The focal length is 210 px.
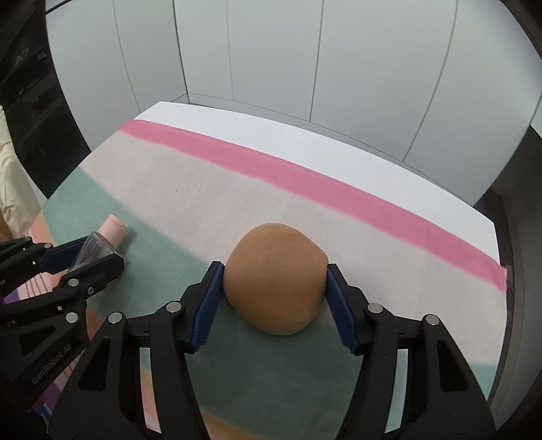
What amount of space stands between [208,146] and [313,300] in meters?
0.174

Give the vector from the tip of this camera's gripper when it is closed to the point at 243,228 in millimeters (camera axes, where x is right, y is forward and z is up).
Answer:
(-21, 15, 25)

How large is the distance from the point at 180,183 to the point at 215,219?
2.11 inches

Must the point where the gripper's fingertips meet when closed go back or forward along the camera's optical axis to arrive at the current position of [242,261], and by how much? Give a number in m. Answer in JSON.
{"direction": "back", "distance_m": 0.020}

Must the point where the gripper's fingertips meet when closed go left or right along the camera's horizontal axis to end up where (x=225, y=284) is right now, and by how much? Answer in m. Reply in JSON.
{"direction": "left", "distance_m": 0.026}

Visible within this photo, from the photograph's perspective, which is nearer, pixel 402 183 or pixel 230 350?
pixel 230 350

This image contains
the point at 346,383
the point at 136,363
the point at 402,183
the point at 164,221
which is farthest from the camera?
the point at 402,183

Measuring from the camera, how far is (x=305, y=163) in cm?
18.5

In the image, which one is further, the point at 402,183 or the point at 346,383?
the point at 402,183

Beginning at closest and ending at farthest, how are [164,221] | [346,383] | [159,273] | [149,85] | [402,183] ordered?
[346,383]
[159,273]
[164,221]
[402,183]
[149,85]

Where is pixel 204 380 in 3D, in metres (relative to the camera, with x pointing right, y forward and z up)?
(-0.038, 0.086, -0.096)

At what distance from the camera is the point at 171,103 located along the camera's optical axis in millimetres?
271

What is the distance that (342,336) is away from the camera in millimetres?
74

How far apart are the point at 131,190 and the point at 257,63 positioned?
928 millimetres

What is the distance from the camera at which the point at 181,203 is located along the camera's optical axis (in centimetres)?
15.7

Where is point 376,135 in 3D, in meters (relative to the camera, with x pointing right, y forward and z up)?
(0.445, 0.762, 0.329)

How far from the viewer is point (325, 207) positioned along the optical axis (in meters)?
0.156

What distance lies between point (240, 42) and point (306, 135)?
91.1cm

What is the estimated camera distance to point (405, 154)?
28.97 inches

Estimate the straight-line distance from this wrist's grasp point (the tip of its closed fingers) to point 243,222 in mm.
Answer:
40

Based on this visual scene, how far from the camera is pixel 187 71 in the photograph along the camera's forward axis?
1.026 metres

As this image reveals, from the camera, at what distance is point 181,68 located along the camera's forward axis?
1.015 meters

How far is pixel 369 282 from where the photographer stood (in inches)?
4.78

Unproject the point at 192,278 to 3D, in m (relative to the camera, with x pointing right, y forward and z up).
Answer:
(-0.051, 0.123, -0.042)

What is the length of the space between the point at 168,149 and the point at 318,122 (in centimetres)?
83.7

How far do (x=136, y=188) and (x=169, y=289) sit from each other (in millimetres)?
107

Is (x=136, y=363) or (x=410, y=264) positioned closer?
(x=136, y=363)
